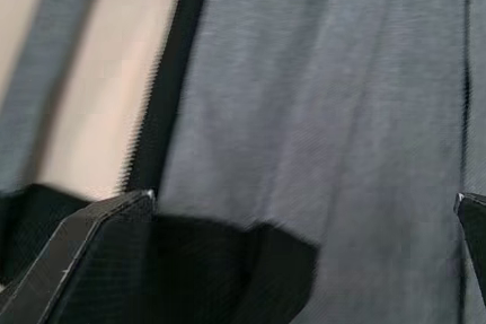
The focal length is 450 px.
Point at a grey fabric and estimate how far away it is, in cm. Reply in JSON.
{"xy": [44, 60], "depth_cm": 15.1}
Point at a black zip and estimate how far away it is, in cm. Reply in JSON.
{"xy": [149, 146], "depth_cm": 11.8}
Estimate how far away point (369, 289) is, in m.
0.112
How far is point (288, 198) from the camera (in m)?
0.112
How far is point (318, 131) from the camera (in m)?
0.122
